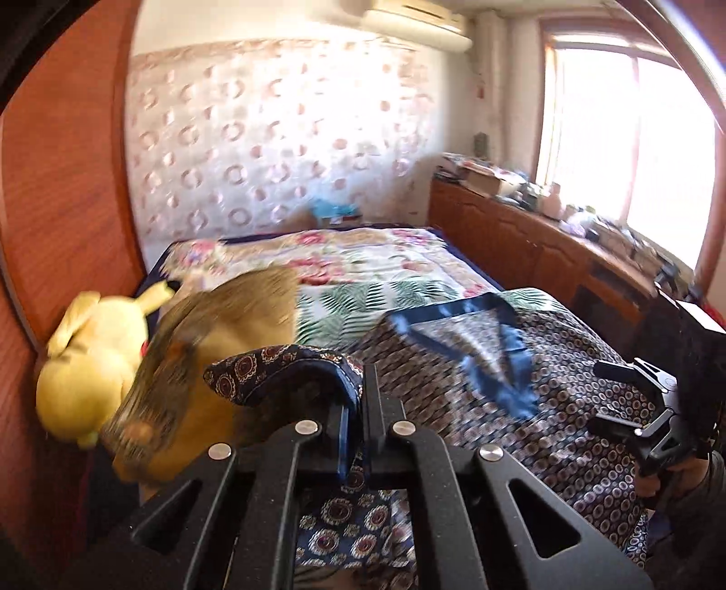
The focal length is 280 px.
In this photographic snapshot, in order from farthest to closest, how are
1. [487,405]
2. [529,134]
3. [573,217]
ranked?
1. [529,134]
2. [573,217]
3. [487,405]

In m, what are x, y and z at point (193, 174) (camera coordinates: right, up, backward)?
(-1.102, 0.890, -1.522)

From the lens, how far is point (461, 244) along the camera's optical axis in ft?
6.49

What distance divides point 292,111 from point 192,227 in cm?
107.2

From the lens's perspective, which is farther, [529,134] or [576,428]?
[529,134]

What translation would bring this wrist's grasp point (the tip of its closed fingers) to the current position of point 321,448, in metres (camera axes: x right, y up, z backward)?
(-0.009, -0.005, 0.060)

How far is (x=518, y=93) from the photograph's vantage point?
1391 millimetres

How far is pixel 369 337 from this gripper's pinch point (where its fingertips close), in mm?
237

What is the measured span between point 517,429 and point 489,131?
233.6 cm

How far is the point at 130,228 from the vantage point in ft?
2.71

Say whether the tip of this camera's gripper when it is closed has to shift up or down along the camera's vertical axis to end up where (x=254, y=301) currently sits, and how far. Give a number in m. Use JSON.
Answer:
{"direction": "up", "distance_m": 0.040}

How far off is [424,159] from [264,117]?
4.161 ft

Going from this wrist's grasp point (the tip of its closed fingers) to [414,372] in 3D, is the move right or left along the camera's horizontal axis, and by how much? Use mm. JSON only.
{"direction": "right", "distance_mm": 68}

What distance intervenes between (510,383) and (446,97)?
237.1cm

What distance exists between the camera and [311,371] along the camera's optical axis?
4.28 inches

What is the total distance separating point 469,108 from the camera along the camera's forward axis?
183.5 cm

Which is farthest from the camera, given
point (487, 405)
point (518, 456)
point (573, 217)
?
point (573, 217)

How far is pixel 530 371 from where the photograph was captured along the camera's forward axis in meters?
0.32

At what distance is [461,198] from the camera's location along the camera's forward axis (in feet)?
6.13

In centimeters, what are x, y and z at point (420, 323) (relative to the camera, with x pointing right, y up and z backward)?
(9.4, -2.5, -40.2)

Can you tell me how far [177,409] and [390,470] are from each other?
22.5 centimetres

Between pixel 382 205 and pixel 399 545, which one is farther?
pixel 382 205

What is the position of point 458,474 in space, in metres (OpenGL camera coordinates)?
(0.027, -0.044, -0.061)

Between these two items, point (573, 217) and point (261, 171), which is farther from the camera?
point (261, 171)

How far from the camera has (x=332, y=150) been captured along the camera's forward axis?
5.844ft

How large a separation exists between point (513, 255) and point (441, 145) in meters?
1.14

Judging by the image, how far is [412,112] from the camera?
5.719 ft
